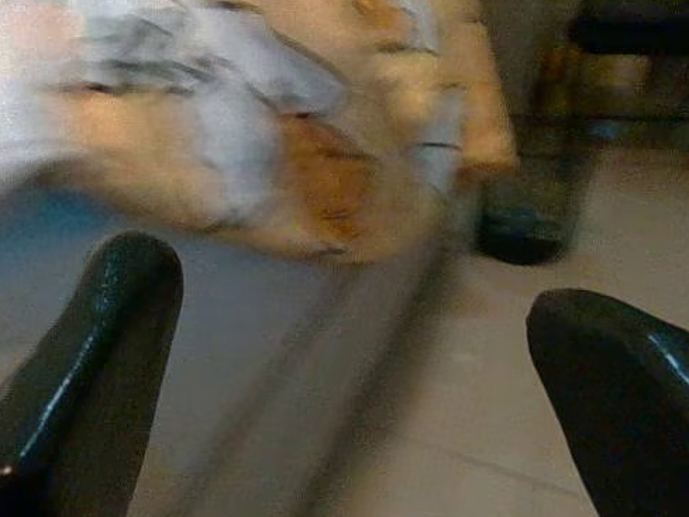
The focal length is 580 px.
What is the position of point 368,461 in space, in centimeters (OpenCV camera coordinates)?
(3.3, 28.5, 81.3)

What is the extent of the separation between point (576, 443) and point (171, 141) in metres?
0.276

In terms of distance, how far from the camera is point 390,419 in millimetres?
867

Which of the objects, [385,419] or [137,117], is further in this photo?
[385,419]

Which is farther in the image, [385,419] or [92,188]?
[385,419]

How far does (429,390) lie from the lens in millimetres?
912

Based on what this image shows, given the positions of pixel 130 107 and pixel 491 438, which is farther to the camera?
pixel 491 438

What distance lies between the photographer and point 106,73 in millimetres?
302

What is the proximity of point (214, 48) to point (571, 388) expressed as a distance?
34.4cm

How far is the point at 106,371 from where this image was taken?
0.067m

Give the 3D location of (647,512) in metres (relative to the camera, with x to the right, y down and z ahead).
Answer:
(0.038, 0.032, 0.075)

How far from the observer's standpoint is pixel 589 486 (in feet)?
0.284

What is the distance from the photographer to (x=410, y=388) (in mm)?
912

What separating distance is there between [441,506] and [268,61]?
62.3 centimetres

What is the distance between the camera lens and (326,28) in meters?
0.449

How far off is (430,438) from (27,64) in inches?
28.51

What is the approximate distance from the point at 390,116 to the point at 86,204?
31.9 cm

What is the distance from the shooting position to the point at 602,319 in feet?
0.284

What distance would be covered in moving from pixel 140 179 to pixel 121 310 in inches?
9.34

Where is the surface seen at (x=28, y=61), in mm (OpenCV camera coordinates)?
(-165, -103, 289)

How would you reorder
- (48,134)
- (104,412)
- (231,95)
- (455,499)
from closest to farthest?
(104,412)
(48,134)
(231,95)
(455,499)

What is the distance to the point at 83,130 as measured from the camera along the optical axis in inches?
10.84

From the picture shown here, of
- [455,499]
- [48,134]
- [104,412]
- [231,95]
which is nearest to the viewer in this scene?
[104,412]
